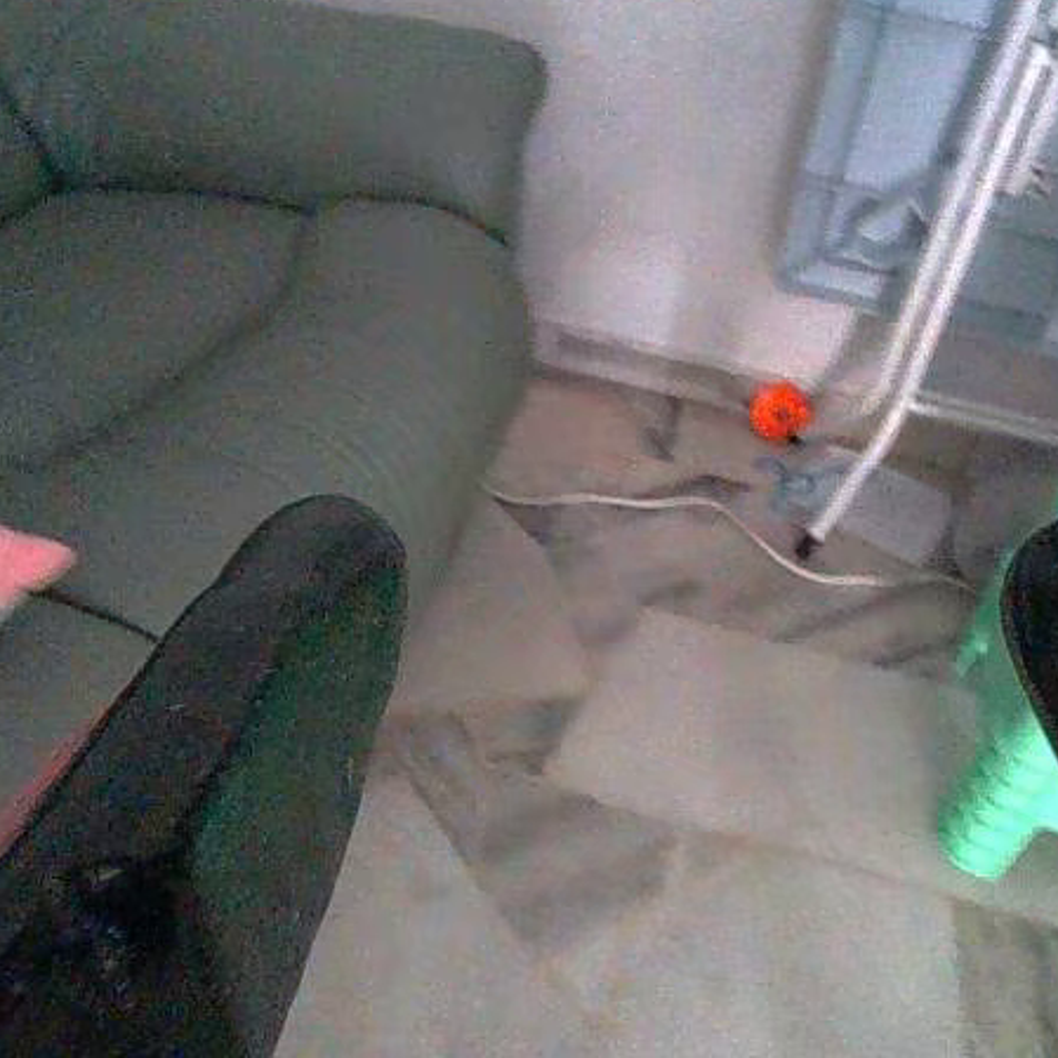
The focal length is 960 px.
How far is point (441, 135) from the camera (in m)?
0.87
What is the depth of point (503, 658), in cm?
101.6
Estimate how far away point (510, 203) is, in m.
0.92
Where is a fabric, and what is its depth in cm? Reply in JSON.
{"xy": [156, 90], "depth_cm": 87.2}
